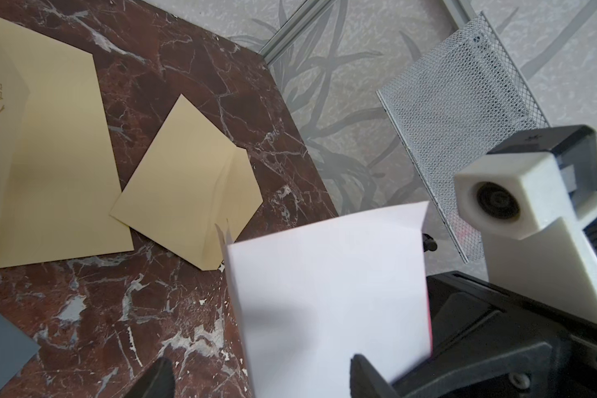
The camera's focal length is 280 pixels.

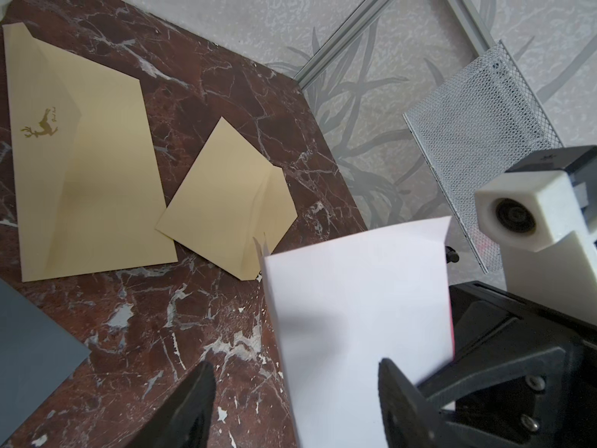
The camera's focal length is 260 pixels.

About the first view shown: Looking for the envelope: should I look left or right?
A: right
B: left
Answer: B
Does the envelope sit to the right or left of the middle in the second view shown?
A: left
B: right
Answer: A
